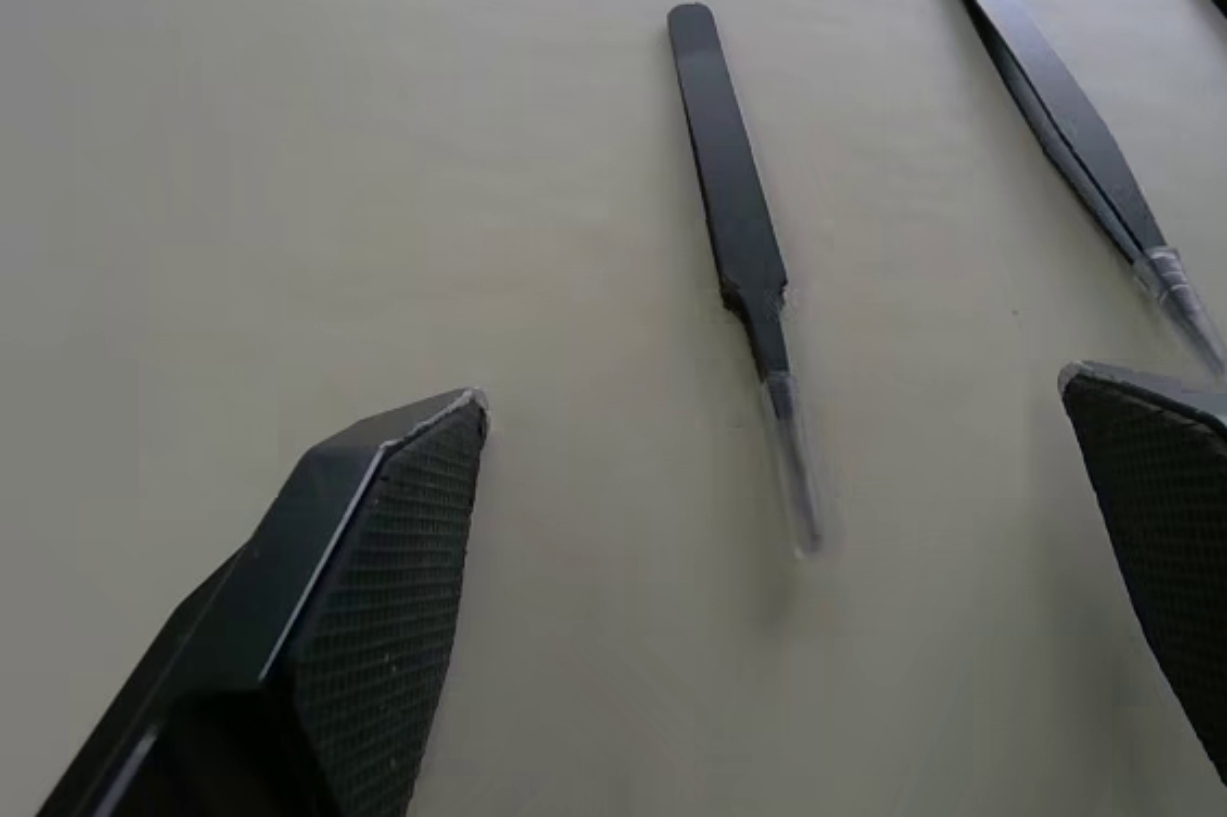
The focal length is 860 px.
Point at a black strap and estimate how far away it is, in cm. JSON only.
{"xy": [1078, 144], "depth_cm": 13.6}
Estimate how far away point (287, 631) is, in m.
0.057
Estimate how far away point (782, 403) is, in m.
0.105
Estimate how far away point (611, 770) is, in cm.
8.2
